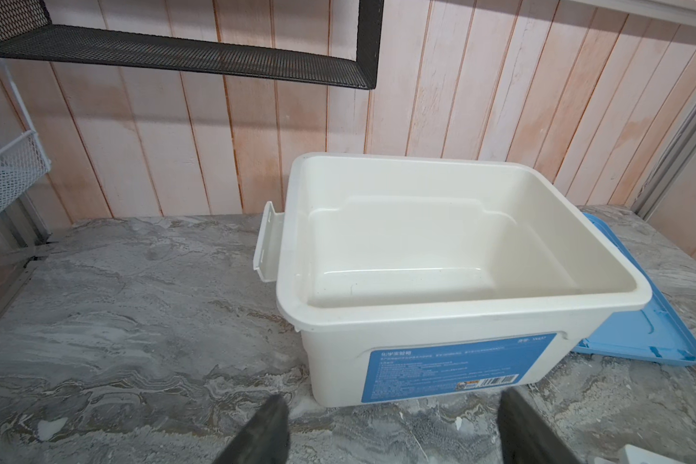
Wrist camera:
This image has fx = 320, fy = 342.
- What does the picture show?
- An open, empty white plastic storage bin with a blue label sits on a grey marbled surface in front of a wood-plank wall, with a blue lid lying behind it.
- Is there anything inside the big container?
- No, it looks empty.
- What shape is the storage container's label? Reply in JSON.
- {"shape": "rectangle"}
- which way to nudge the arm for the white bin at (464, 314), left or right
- right
